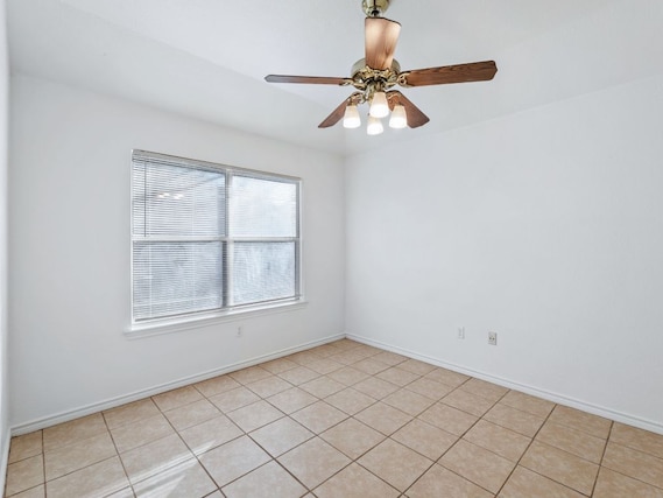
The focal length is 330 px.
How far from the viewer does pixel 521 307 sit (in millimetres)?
3075

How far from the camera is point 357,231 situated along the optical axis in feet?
14.8

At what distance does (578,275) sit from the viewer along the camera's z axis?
2756mm

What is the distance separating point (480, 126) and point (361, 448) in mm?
3037

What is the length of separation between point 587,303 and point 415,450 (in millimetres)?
1831

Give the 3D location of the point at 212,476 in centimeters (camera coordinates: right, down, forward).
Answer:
(-71, 135, 196)

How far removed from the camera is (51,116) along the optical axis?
243 centimetres

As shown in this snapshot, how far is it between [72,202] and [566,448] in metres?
3.96

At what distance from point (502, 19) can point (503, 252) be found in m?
1.92

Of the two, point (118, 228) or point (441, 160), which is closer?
point (118, 228)

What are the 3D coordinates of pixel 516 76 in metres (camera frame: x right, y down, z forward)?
(1.47, -1.36, 2.65)

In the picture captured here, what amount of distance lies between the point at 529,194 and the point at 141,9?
3231mm

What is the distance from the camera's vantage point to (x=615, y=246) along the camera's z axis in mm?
2580

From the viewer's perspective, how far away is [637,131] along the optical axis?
8.16 ft

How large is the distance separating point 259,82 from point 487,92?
1960 mm

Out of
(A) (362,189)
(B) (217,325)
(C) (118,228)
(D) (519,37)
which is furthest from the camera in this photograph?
(A) (362,189)

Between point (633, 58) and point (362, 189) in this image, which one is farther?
point (362, 189)

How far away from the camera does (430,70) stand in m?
1.71

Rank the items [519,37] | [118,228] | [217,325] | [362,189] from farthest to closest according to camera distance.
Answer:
[362,189] > [217,325] > [118,228] > [519,37]

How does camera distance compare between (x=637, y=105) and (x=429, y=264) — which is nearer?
(x=637, y=105)

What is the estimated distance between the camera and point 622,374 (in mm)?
2561

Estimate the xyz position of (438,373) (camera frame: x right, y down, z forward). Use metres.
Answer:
(1.11, 1.30, 3.47)

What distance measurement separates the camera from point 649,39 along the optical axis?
216 centimetres
